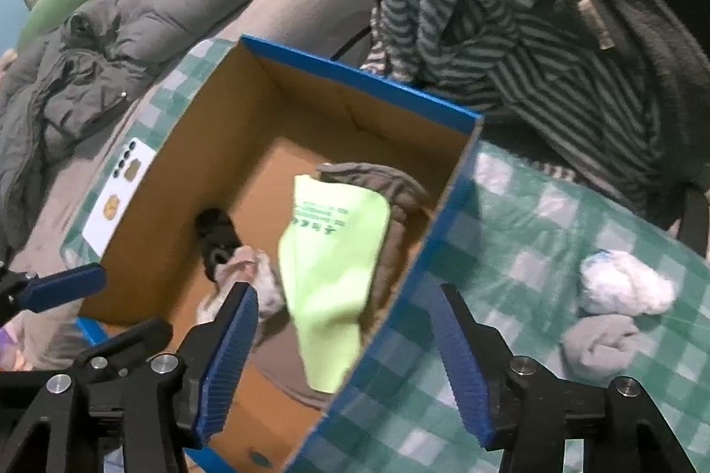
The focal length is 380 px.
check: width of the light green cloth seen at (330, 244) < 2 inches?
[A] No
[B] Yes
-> A
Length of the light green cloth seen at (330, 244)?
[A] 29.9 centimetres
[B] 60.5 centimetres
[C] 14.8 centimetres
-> C
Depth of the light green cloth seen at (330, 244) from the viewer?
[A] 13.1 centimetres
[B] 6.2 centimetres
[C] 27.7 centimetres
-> C
